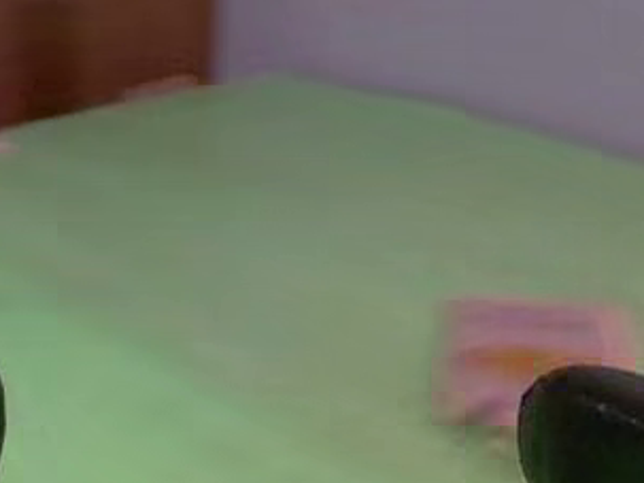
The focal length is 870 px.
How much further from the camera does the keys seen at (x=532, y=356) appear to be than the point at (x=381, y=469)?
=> 0.061 metres
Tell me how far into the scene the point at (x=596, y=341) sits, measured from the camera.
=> 0.304 metres
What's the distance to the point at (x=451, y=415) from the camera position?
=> 0.253 metres
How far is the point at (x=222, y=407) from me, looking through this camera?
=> 0.246 metres
